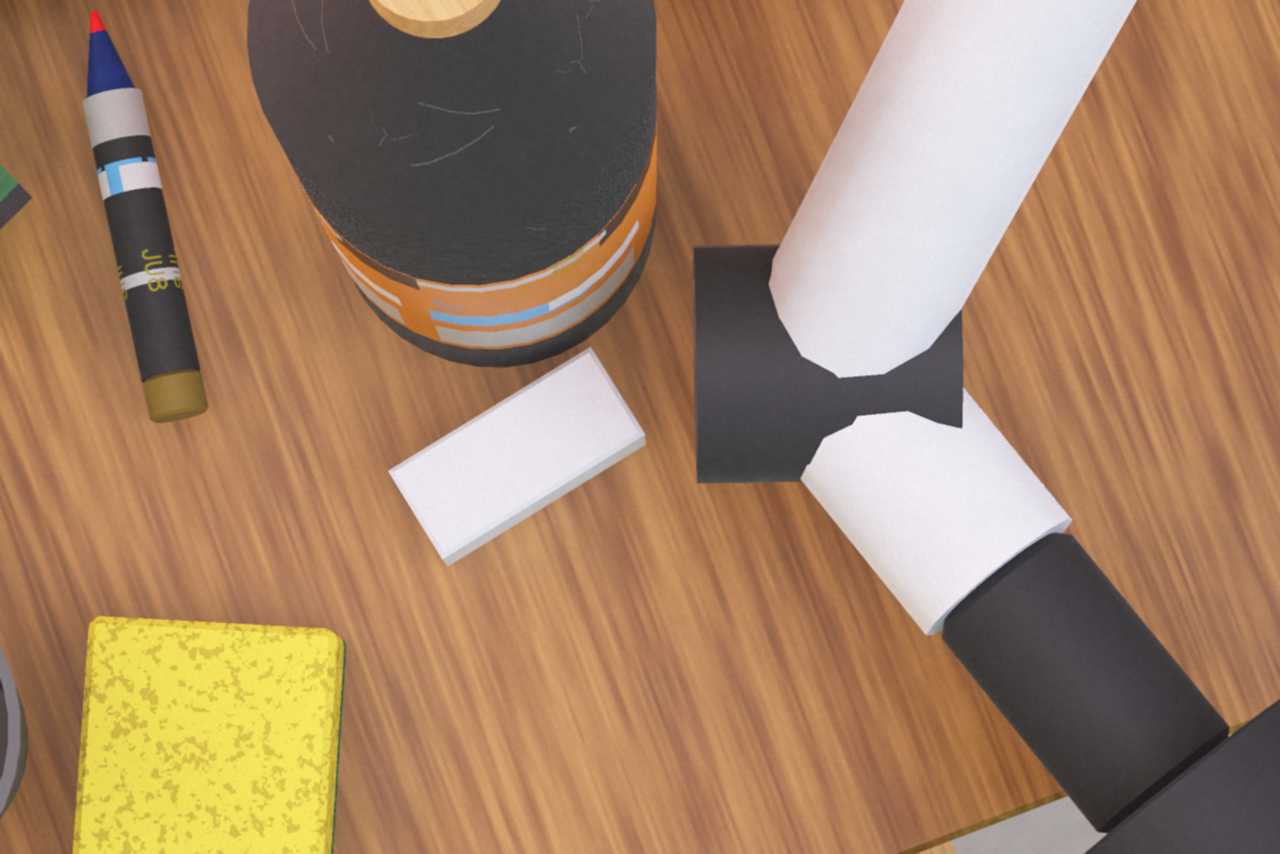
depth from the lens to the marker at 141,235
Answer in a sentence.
It's about 41.1 inches away.
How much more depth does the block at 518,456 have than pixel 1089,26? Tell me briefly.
6.4 inches more distance.
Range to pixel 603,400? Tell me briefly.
40.4 inches.
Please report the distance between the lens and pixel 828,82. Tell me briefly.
Depth: 41.9 inches.
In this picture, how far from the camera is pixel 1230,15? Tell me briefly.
Looks like 42.0 inches.
